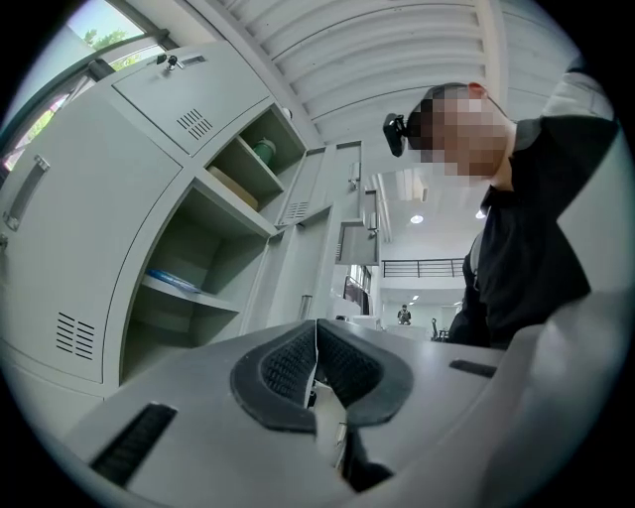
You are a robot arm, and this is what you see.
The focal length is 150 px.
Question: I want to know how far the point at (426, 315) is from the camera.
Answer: 481.5 cm

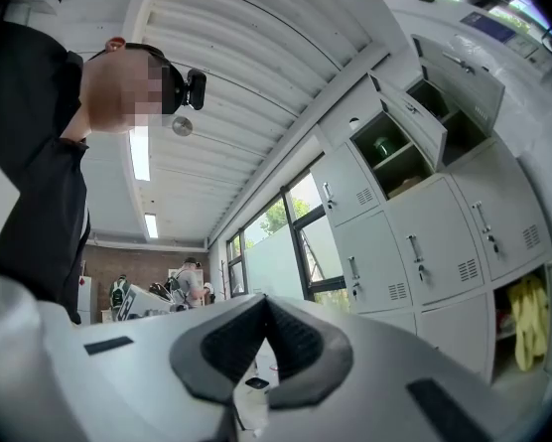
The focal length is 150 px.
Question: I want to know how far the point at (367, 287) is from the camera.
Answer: 60.2 cm

